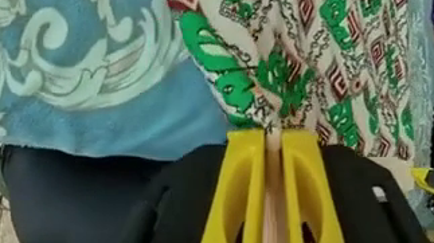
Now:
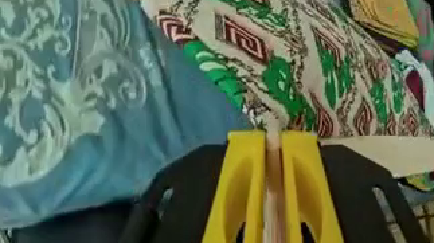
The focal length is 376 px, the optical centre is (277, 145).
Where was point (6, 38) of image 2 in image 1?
out of view
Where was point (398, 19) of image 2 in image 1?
out of view
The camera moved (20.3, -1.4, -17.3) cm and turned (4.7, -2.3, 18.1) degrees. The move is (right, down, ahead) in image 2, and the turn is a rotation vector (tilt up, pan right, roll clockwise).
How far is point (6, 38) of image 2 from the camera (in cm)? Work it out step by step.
Match in image 1: out of view, so can't triangulate
Depth ≈ 42.5 cm
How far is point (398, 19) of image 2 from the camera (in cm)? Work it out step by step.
Match in image 1: out of view, so can't triangulate
Depth ≈ 160.3 cm
